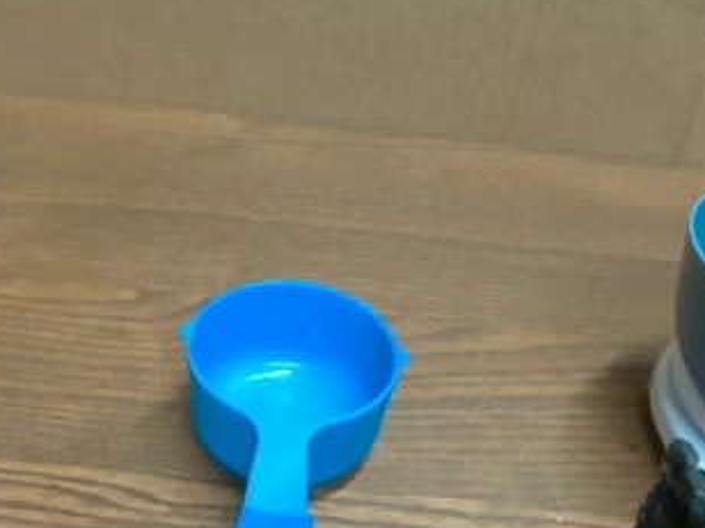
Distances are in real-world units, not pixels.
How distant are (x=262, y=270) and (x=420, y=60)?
26.0cm

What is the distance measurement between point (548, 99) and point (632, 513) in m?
0.383

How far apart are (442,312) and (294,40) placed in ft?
0.917

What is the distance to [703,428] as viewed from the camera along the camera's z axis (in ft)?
1.052

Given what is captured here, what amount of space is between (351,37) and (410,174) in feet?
0.408

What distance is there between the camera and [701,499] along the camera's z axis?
0.088m

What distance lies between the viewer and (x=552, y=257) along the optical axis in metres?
0.485

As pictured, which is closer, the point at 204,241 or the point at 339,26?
the point at 204,241

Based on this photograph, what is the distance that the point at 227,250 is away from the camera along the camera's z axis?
1.450ft

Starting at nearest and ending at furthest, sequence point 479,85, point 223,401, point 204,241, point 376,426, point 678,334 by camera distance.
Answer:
point 223,401, point 376,426, point 678,334, point 204,241, point 479,85

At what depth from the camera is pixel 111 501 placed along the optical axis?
28.6 centimetres

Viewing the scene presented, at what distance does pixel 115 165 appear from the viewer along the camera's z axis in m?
0.512

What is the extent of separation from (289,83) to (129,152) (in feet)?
0.485

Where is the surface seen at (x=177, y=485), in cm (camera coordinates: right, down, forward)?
(-7.0, 8.9, 29.7)

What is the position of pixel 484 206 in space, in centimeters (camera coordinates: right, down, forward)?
(9.2, -4.1, 53.0)

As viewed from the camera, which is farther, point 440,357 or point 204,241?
point 204,241

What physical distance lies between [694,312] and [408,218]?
0.737 feet

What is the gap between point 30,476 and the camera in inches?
11.38

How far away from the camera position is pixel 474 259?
469 mm

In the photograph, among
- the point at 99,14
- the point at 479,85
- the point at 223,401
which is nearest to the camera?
the point at 223,401

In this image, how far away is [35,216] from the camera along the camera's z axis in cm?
44.5

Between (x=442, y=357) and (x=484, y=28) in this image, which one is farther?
(x=484, y=28)

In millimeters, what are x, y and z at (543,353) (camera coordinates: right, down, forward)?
(100, 47, 402)
